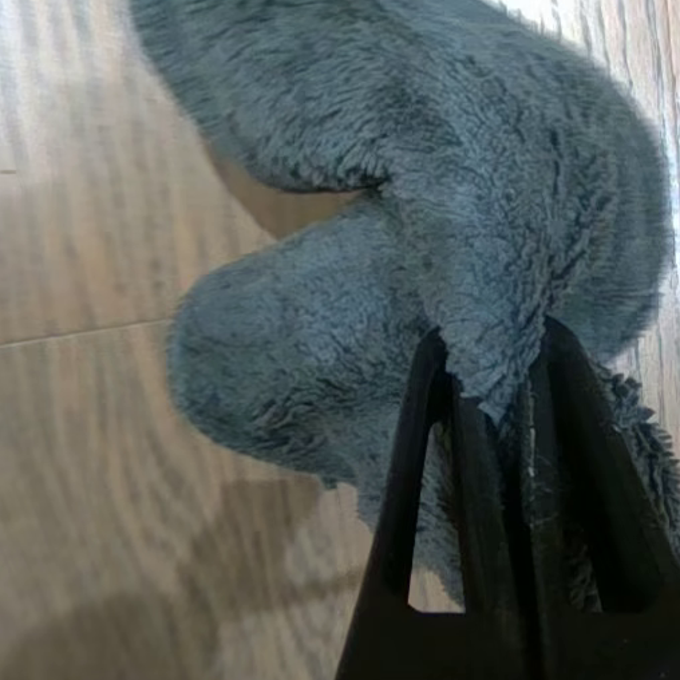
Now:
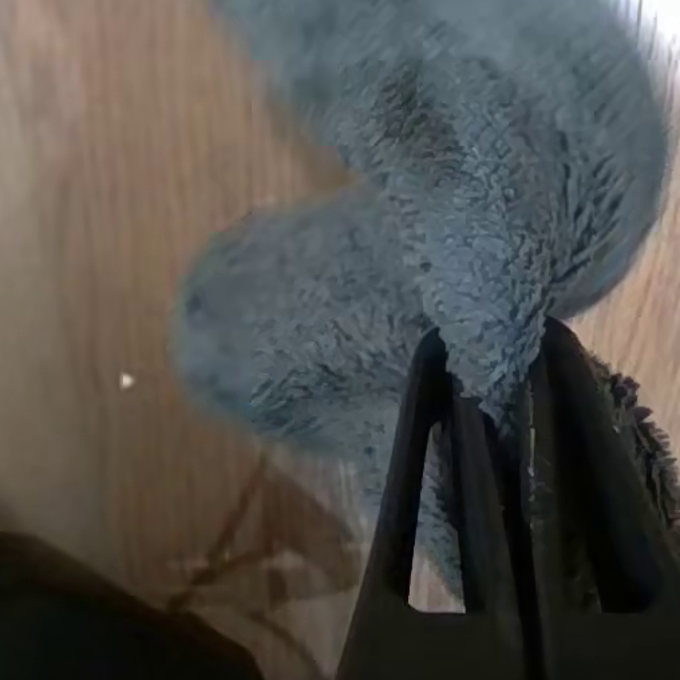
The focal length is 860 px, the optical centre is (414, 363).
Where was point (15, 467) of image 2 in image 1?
out of view
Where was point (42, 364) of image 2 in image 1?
out of view
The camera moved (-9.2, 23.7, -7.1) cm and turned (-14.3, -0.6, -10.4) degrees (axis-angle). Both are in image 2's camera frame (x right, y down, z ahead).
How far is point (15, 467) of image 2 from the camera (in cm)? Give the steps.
Match in image 1: out of view, so can't triangulate
Estimated depth: about 51.4 cm
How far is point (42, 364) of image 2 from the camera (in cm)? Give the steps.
Match in image 1: out of view, so can't triangulate
Estimated depth: about 48.5 cm
